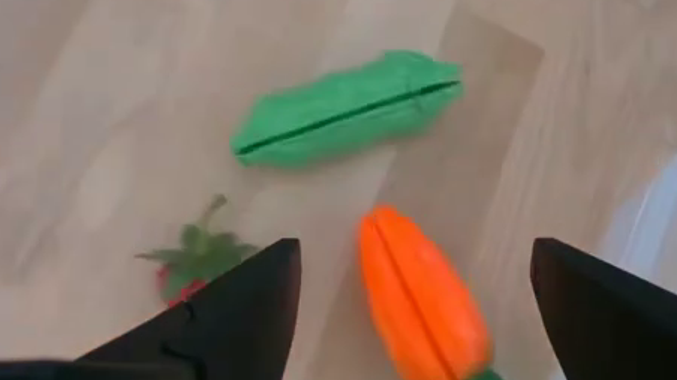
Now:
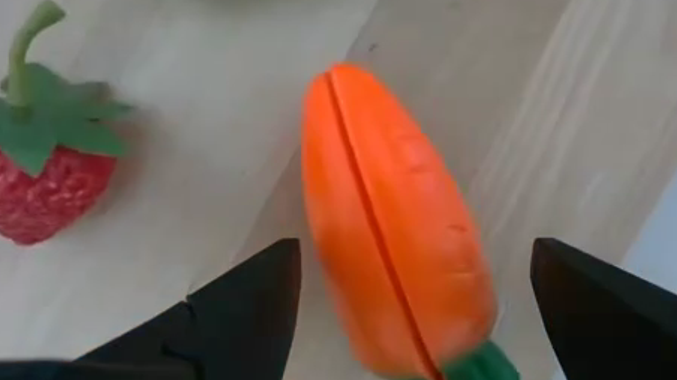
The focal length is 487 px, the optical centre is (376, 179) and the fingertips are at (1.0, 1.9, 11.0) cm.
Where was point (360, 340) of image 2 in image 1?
[406, 372]
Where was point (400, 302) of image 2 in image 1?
[432, 347]
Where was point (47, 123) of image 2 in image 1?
[213, 261]
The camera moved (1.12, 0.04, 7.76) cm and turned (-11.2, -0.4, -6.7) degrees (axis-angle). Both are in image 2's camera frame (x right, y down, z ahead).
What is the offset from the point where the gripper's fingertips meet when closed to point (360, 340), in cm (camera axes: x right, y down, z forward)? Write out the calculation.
In image 1: (406, 372)
Lens distortion: small
Corrected for the turn = (406, 372) rotated by (11.2, 0.4, 6.7) degrees = (392, 271)
Disparity in y = 271 − 340 = -69 px
Pixels from centre = 271 − 179 = 92 px
Depth = (focal length × move down − pixels from centre × move ahead) / disparity = (487 × 0.04 − 92 × 7.76) / (-69) = (19.48 − 713.92) / (-69) = -694.44 / (-69) = 10.1 cm
Right of the camera = (x − centre x) × depth / focal length = (360 − 376) × 10.1 / 487 = -0.3 cm
Down from the camera = (y − centre y) × depth / focal length = (340 − 179) × 10.1 / 487 = 3.3 cm
Offset = (right, down, depth) − fingertips = (-0.3, 3.3, 10.1) − (1.0, 1.9, 11.0) = (-1.3, 1.4, -0.9) cm
Between the fingers? maybe
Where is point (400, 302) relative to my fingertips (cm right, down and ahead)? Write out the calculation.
In image 1: (432, 347)
Lens distortion: small
Corrected for the turn = (432, 347) rotated by (11.2, 0.4, 6.7) degrees = (419, 251)
Disparity in y = 251 − 302 = -51 px
Pixels from centre = 251 − 179 = 72 px
Depth = (focal length × move down − pixels from centre × move ahead) / disparity = (487 × 0.04 − 72 × 7.76) / (-51) = (19.48 − 558.72) / (-51) = -539.24 / (-51) = 10.6 cm
Right of the camera = (x − centre x) × depth / focal length = (400 − 376) × 10.6 / 487 = 0.5 cm
Down from the camera = (y − centre y) × depth / focal length = (302 − 179) × 10.6 / 487 = 2.7 cm
Offset = (right, down, depth) − fingertips = (0.5, 2.7, 10.6) − (1.0, 1.9, 11.0) = (-0.5, 0.8, -0.4) cm
Between the fingers? yes
